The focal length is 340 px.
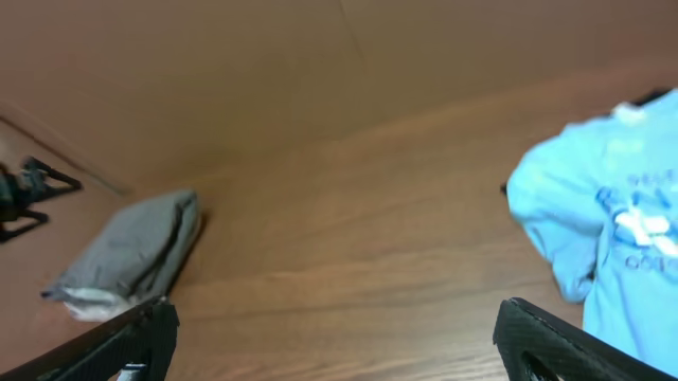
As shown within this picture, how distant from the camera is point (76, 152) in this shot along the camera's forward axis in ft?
3.20

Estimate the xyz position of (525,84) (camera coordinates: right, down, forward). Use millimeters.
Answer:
(396, -219, 711)

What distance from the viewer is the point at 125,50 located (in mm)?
717

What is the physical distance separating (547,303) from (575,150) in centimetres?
24.6

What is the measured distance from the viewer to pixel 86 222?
102.5 cm

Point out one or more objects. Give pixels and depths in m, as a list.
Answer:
- blue T-shirt (604,221): 0.441 m

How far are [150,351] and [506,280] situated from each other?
49.2 centimetres

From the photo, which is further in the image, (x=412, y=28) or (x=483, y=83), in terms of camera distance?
(x=483, y=83)

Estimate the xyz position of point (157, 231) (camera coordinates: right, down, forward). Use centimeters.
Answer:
(-38.1, 9.0, 73.0)

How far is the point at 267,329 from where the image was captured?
57.5cm

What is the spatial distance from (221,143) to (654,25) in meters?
0.95

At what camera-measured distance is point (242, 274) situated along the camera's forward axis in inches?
26.67

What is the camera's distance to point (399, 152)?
0.72 m

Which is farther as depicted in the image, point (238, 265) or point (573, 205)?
point (238, 265)

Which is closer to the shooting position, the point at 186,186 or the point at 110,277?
the point at 110,277

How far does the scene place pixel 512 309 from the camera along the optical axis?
0.09 metres

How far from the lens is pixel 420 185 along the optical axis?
25.40 inches

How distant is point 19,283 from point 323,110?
0.88m
